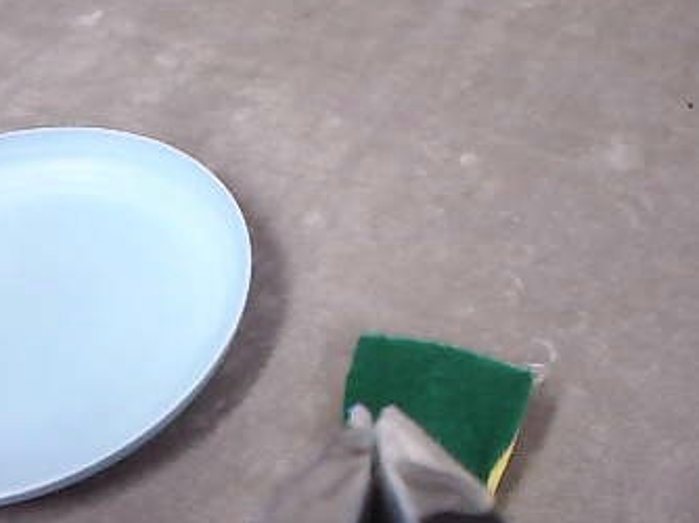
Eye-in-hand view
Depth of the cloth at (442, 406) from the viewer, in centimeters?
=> about 33.3 centimeters
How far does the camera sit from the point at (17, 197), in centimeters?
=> about 45.3 centimeters
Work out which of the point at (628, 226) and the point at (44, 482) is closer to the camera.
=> the point at (44, 482)
